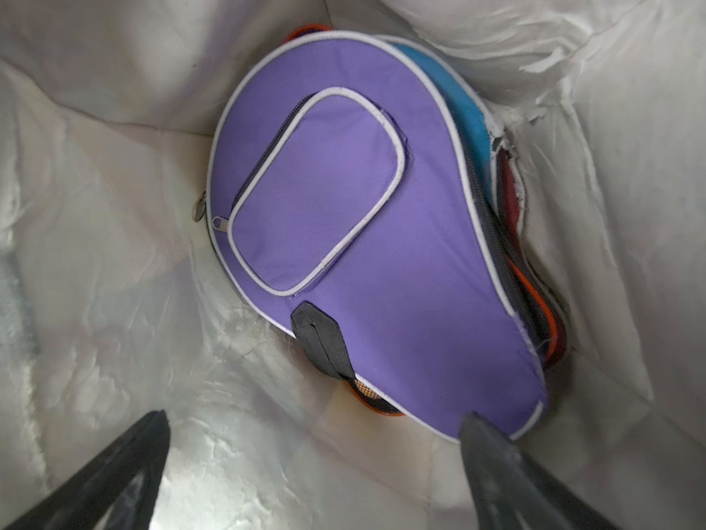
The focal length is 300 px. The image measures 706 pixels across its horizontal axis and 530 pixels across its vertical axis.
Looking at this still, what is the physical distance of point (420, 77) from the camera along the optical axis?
16.3cm

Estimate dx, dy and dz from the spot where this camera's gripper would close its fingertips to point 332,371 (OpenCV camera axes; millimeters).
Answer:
(-6, 26, 133)

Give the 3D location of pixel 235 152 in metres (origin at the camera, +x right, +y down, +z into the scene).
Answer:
(-0.088, -0.078, 0.211)

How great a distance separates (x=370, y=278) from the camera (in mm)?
194

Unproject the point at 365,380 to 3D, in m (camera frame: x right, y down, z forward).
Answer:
(0.007, 0.074, 0.209)

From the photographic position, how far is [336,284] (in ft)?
0.67

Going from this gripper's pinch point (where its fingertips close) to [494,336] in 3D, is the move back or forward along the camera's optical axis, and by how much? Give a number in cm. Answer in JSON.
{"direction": "forward", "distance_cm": 8.4}

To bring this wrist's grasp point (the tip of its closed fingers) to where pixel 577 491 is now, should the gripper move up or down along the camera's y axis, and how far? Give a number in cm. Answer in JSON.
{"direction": "down", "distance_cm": 8.0}

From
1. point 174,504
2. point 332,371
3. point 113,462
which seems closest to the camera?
point 113,462

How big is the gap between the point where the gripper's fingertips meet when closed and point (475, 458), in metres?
0.05

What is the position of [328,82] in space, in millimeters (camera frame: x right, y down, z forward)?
(-16, -102, 177)

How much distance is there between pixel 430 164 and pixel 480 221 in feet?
0.13

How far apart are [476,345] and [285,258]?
0.13 meters

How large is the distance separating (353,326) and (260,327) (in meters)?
0.10

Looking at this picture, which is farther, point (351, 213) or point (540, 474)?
point (351, 213)

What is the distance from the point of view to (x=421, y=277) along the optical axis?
7.25 inches

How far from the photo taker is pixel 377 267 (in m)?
0.19

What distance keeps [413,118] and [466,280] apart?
0.09 meters

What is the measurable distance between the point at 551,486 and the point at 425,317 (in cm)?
11.5

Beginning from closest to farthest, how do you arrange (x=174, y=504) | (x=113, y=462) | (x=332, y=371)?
(x=113, y=462) < (x=174, y=504) < (x=332, y=371)

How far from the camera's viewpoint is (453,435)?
0.637ft

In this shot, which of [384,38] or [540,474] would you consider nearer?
[540,474]

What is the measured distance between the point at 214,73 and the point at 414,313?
0.20 metres

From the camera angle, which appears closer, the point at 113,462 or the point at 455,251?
the point at 113,462

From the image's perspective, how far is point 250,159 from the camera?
8.15 inches

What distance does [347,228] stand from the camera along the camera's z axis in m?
0.19

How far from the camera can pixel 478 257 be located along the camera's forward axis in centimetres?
17.2
